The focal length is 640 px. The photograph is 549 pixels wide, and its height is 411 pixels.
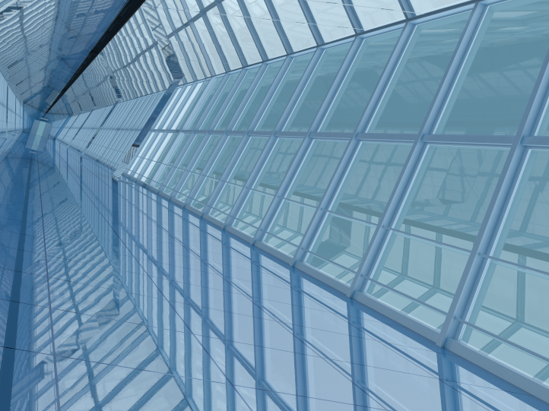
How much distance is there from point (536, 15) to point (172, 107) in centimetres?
3395

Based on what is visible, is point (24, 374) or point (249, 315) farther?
point (249, 315)

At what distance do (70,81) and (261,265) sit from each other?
83.8 ft

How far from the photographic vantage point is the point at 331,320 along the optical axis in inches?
280

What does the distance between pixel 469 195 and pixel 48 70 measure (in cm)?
2703

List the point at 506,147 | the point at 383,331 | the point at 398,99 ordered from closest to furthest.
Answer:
the point at 383,331 → the point at 506,147 → the point at 398,99

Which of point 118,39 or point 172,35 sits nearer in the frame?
point 172,35

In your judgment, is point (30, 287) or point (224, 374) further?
point (30, 287)

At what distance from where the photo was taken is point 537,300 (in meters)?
47.1

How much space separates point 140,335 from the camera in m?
4.68

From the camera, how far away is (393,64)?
37.3 feet

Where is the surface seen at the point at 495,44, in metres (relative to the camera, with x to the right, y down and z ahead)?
(15.68, -10.93, 45.08)

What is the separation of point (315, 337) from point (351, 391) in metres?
1.37

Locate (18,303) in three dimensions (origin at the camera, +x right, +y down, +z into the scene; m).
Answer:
(-1.68, 0.61, 4.62)

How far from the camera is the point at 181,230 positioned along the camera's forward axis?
39.7 ft

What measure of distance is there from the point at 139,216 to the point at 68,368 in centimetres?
920

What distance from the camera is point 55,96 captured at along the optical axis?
4764cm

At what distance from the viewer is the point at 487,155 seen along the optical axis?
4413 centimetres

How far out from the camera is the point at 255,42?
49.2 feet

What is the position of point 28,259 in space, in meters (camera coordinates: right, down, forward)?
(-2.17, 0.45, 6.11)

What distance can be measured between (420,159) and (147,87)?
25.0 meters

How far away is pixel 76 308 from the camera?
4.92 metres

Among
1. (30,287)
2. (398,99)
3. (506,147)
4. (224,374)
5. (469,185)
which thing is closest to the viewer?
(224,374)
